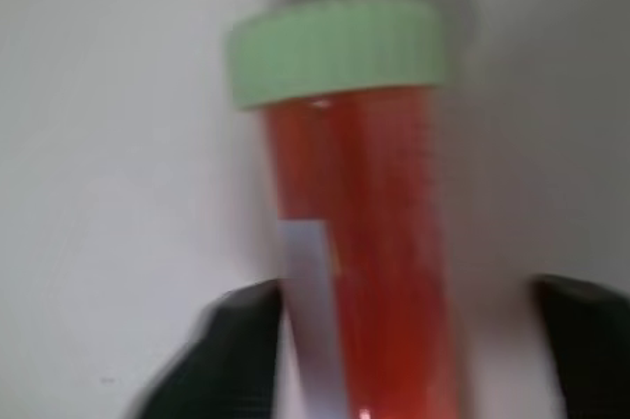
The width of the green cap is 1.2 cm.
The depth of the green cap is 7.4 cm.
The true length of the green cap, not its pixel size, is 3.2 cm.
